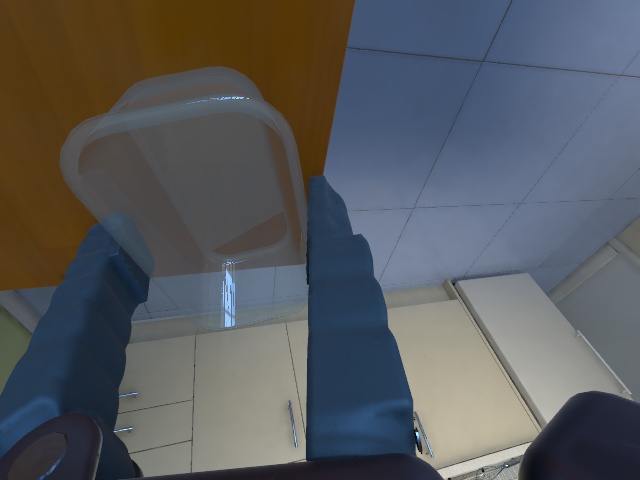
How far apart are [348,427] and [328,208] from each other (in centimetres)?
10.0

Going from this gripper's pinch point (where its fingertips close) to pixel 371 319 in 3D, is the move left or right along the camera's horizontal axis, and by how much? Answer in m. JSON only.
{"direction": "right", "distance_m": 0.018}

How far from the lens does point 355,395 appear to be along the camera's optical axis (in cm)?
6.5

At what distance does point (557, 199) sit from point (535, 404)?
1.009m

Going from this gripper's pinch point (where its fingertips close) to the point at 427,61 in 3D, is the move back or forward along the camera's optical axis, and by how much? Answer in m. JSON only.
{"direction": "forward", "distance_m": 0.750}

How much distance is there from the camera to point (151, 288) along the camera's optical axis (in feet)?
4.595

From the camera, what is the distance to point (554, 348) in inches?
66.55

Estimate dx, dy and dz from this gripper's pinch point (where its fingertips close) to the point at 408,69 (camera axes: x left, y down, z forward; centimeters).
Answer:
(-27.1, -49.0, 75.4)

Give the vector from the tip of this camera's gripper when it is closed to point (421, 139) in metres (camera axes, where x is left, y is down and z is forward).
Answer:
(-0.374, -0.344, 0.953)

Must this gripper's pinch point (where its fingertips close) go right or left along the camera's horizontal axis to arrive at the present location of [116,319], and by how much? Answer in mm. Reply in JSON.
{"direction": "left", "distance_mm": 80}

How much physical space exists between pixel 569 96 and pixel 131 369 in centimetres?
203.2

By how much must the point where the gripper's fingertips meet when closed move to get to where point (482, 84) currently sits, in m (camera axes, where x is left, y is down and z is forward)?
(-0.541, -0.491, 0.847)

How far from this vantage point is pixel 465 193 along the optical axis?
1419mm

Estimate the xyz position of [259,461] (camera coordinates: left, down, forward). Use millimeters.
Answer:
(227, 831, 1182)

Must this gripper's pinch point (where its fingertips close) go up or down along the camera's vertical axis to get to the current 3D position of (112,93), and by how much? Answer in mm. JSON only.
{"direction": "up", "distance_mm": 50}

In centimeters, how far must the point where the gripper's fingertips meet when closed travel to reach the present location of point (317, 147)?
4.0

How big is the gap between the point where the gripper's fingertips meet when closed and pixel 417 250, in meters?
1.563

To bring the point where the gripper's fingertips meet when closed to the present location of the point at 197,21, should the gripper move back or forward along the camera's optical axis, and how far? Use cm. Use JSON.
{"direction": "back", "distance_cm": 5.1}

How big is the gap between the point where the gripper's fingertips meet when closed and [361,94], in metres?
0.896

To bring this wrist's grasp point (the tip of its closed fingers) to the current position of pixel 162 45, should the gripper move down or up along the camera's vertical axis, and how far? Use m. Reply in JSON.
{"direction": "up", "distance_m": 0.068}
